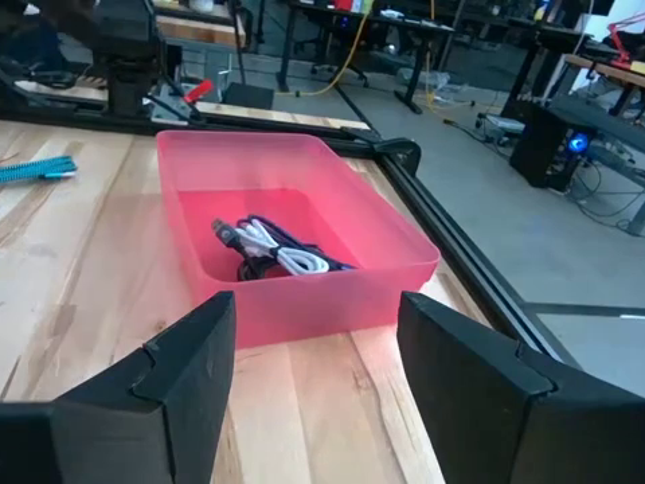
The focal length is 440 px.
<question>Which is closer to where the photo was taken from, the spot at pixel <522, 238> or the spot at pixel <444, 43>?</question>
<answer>spot at pixel <522, 238></answer>
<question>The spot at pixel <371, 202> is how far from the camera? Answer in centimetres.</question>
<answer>41.9</answer>
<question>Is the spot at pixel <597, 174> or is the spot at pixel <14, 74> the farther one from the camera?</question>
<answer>spot at pixel <597, 174></answer>
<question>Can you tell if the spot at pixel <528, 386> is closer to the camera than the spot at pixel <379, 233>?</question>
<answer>yes</answer>
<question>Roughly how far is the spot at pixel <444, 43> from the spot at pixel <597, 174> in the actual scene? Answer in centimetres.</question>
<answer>228.2</answer>
